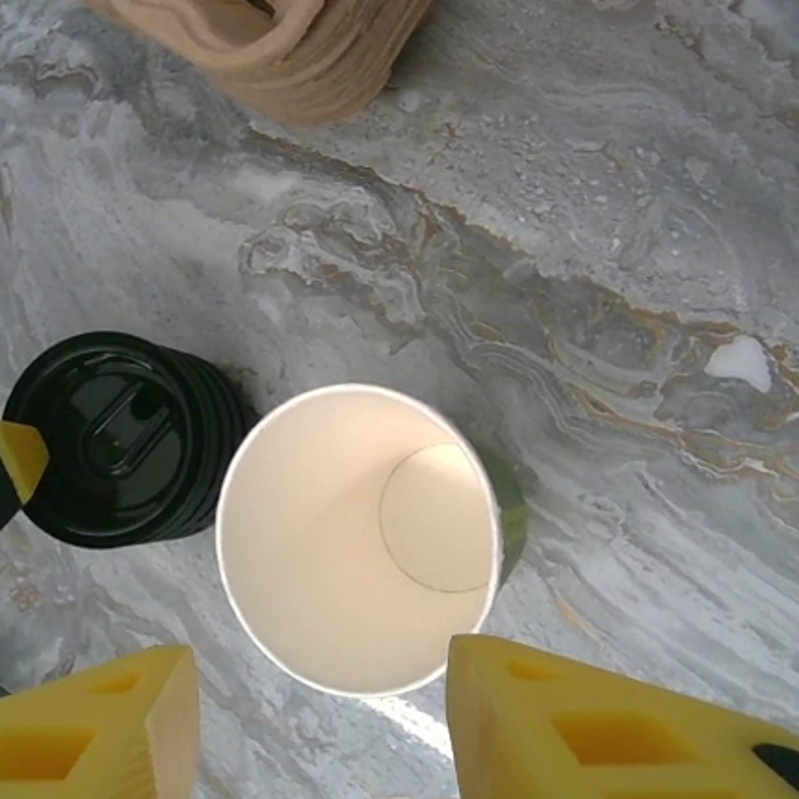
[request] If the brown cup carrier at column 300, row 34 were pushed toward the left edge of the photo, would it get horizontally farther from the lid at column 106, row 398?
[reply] no
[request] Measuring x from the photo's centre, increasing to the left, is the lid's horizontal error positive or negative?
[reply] positive
